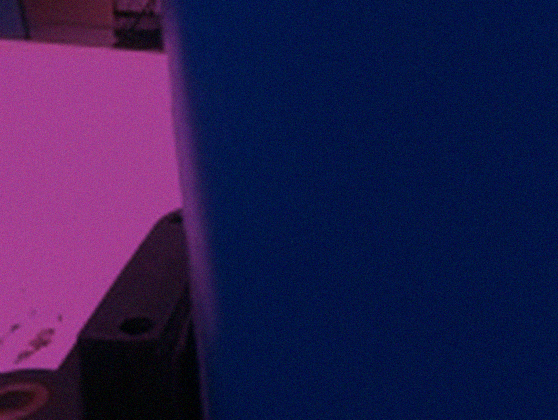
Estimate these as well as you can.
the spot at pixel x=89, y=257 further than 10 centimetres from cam Yes
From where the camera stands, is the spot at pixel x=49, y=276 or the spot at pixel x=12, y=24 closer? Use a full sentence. Measured from the camera, the closer of the spot at pixel x=49, y=276 and the spot at pixel x=12, y=24 is the spot at pixel x=49, y=276.
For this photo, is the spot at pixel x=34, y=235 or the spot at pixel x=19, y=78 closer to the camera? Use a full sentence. Checking the spot at pixel x=34, y=235 against the spot at pixel x=19, y=78, the one with less depth is the spot at pixel x=34, y=235.
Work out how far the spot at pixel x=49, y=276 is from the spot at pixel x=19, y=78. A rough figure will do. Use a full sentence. From the spot at pixel x=49, y=276 to the spot at pixel x=19, y=78 it is 24 centimetres.
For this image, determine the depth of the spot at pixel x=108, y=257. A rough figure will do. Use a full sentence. The distance between the lens and the spot at pixel x=108, y=257 is 27 centimetres.
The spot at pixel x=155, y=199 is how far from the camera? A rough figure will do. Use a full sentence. The distance from the camera to the spot at pixel x=155, y=199 is 31 centimetres.
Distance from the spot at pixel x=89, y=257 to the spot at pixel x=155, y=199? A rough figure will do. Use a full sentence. The 3D distance between the spot at pixel x=155, y=199 and the spot at pixel x=89, y=257 comes to 5 centimetres.
